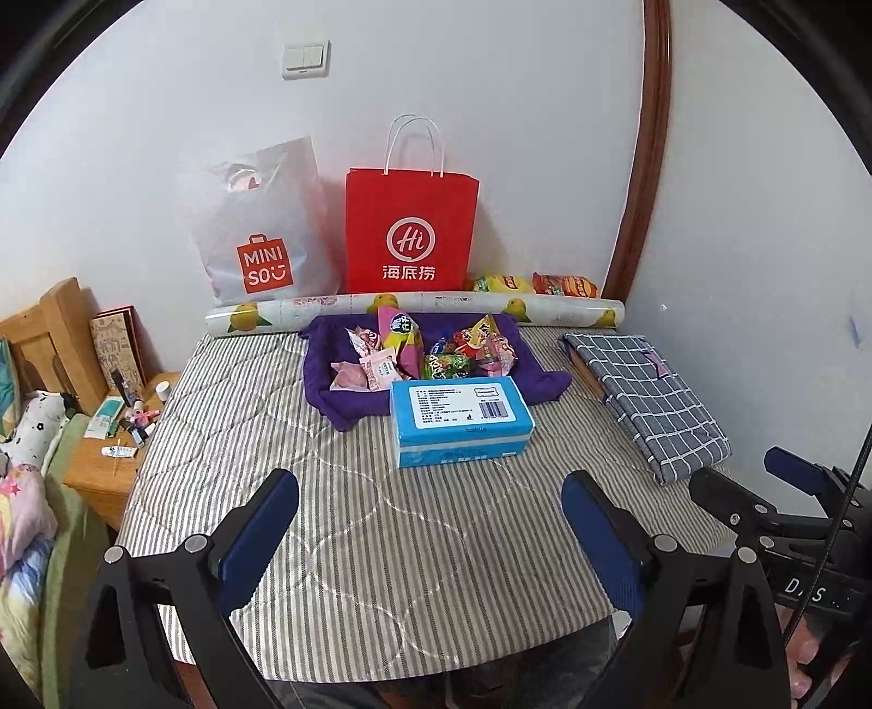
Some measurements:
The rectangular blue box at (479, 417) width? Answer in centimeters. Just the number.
9.6
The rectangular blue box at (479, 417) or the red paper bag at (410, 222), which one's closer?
rectangular blue box
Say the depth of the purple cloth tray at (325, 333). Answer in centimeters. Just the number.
51.0
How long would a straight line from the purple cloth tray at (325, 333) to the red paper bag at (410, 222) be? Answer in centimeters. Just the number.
23.5
